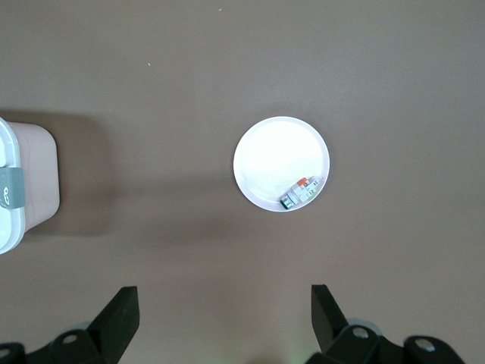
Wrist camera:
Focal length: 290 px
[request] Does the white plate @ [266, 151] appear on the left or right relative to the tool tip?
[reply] The white plate @ [266, 151]? right.
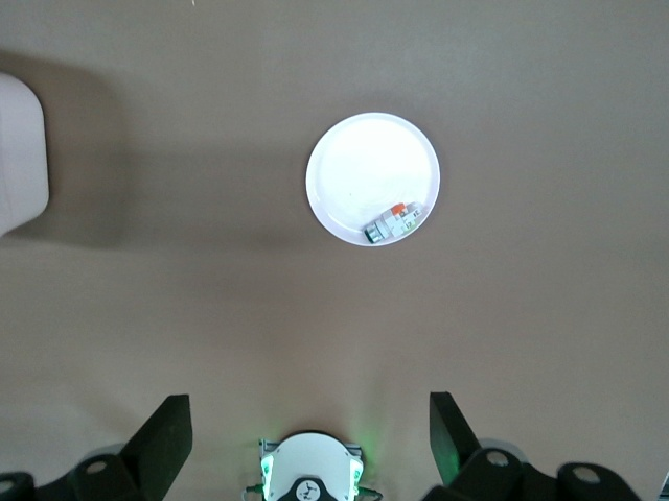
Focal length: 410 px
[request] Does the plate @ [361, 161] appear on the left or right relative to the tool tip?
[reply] The plate @ [361, 161]? right.
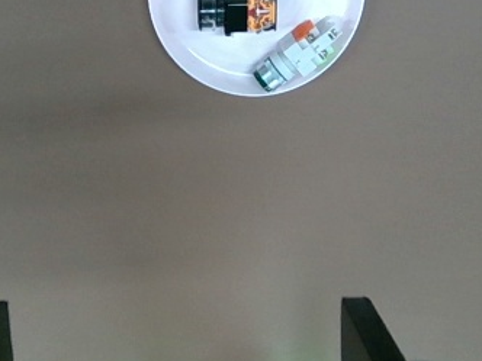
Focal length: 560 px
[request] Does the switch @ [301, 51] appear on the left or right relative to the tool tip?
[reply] The switch @ [301, 51]? right.
